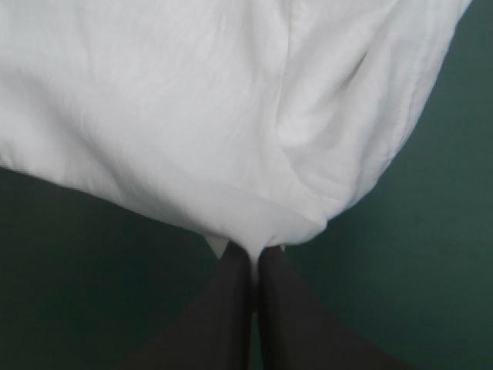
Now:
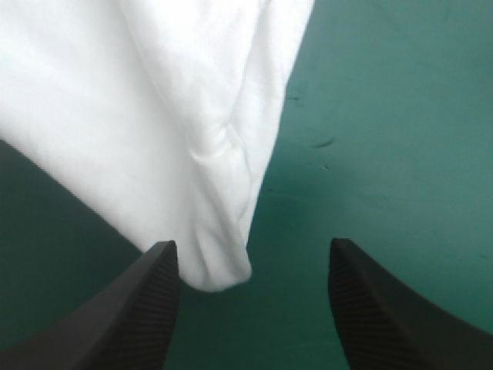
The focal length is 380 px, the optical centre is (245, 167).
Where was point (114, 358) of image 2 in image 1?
on the gripper
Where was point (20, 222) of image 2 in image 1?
out of view
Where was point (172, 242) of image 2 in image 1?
on the gripper
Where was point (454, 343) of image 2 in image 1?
on the gripper
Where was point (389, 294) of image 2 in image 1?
on the gripper
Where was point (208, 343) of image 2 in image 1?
out of view
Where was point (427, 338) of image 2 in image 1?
on the gripper
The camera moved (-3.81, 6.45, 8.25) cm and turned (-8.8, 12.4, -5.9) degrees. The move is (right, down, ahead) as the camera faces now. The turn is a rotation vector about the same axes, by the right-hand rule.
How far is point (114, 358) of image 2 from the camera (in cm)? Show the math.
Same point in image 1: it moves with the camera, so can't triangulate
Depth by eye ≈ 7.0 cm
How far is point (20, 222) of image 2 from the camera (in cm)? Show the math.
Same point in image 1: out of view, so can't triangulate
Depth by eye ≈ 16.4 cm
